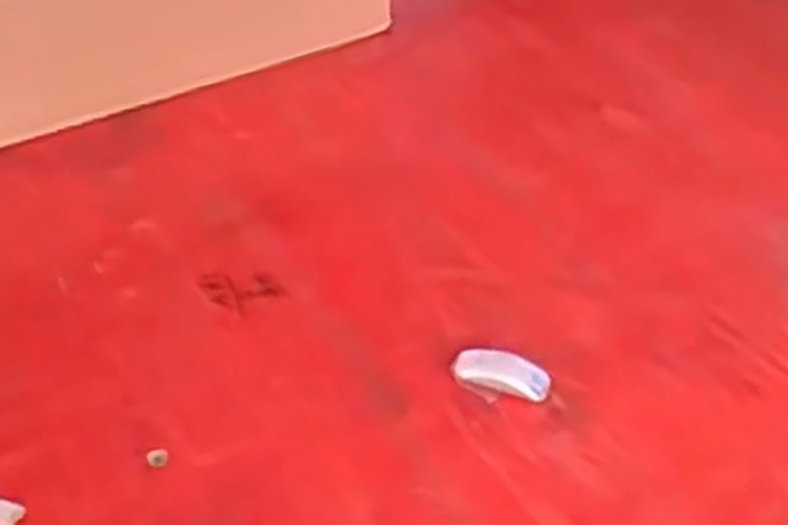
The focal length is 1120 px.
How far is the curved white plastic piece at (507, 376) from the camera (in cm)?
54.5
